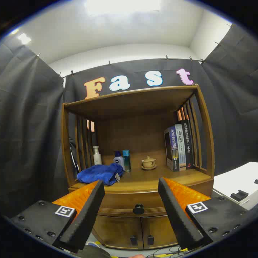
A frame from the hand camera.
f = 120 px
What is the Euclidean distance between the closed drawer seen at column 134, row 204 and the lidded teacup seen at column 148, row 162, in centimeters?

31.9 centimeters

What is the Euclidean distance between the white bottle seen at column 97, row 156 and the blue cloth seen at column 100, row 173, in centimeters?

22.8 centimeters

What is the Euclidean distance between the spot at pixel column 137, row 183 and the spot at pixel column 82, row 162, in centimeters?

30.5 centimeters

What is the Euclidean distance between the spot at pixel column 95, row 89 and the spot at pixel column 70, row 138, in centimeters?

84.1 centimeters

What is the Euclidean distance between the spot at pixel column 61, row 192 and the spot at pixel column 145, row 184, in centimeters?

97.0 centimeters

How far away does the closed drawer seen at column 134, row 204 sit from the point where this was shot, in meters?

0.337 meters

